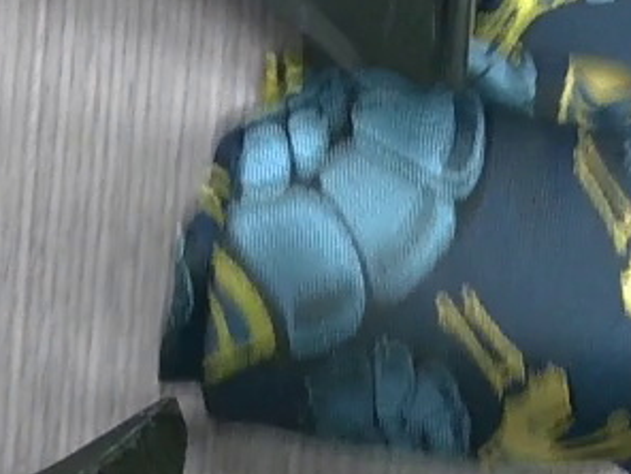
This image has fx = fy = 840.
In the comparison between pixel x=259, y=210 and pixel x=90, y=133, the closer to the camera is pixel x=259, y=210.
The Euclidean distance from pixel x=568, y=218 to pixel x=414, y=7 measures 4.6 cm.
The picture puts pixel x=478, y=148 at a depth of 10.9 cm.
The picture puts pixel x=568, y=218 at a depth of 10.4 cm.
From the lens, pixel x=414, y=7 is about 13.2 cm away.
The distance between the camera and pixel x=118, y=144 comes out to 16.0 cm.
